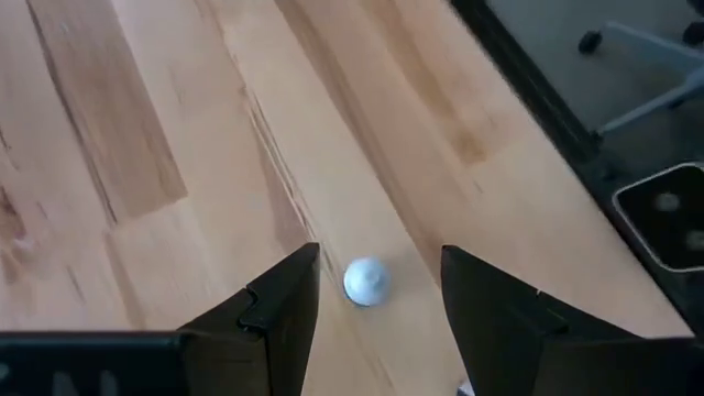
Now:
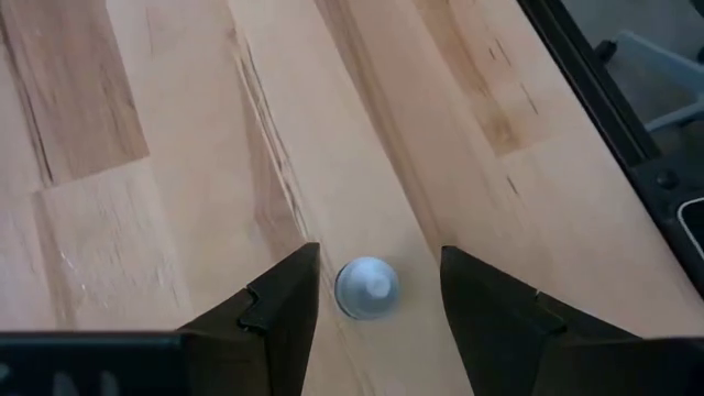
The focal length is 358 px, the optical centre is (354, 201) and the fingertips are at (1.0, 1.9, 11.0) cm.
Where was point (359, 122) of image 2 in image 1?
[350, 150]
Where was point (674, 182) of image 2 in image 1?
[611, 174]
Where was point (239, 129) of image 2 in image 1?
[255, 166]
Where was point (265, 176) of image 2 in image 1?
[281, 202]
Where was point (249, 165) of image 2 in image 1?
[267, 194]
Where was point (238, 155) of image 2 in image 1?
[257, 187]
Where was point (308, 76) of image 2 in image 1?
[306, 117]
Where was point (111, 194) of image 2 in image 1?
[162, 228]
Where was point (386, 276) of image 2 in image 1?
[382, 270]
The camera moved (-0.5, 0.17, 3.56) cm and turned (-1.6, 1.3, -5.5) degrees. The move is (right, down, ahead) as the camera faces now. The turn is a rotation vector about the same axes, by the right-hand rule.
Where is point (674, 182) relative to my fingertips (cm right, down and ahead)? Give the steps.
Same point in image 1: (611, 174)
Lens distortion: small
Corrected for the turn = (611, 174) rotated by (1.6, -1.3, 5.5) degrees = (601, 188)
Parallax in x = 601 - 674 = -73 px
Pixels from centre = 601 - 354 = 247 px
Depth = (focal length · move right - pixels from centre · move ahead) / parallax = (358 · (-0.5) - 247 · 3.56) / (-73) = (-179 - 879.32) / (-73) = -1058.32 / (-73) = 14.5 cm
Right of the camera ≈ 13.2 cm
Down from the camera ≈ -0.8 cm
Offset = (right, down, depth) - fingertips = (13.2, -0.8, 14.5) - (1.0, 1.9, 11.0) = (12.2, -2.7, 3.5) cm
Between the fingers? no
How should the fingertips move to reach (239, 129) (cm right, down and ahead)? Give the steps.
Same point in image 1: (255, 166)
Lens distortion: small
Corrected for the turn = (255, 166) rotated by (1.6, -1.3, 5.5) degrees = (250, 146)
Parallax in y = 146 - 129 = 17 px
Pixels from centre = 146 - 201 = -55 px
Depth = (focal length · move down - pixels from centre · move ahead) / parallax = (358 · 0.17 - (-55) · 3.56) / 17 = (60.86 - (-195.8)) / 17 = 256.66 / 17 = 15.1 cm
Right of the camera = (x - centre x) · depth / focal length = (239 - 354) · 15.1 / 358 = -4.9 cm
Down from the camera = (y - centre y) · depth / focal length = (129 - 201) · 15.1 / 358 = -3.0 cm
Offset = (right, down, depth) - fingertips = (-4.9, -3.0, 15.1) - (1.0, 1.9, 11.0) = (-5.9, -4.9, 4.1) cm
Between the fingers? no
